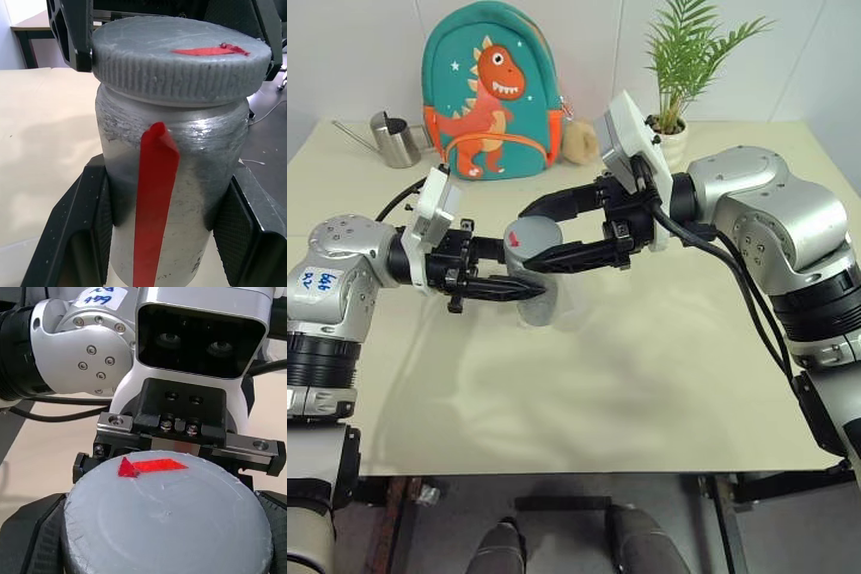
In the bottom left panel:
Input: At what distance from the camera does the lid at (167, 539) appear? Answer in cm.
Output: 8.2 centimeters.
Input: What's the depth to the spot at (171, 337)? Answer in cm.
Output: 14.5 centimeters.
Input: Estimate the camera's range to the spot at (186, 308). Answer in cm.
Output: 12.7 centimeters.
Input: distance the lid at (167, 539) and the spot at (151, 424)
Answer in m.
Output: 0.077 meters.
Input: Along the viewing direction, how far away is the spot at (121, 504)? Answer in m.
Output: 0.089 meters.
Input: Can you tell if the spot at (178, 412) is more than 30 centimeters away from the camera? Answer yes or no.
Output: No.
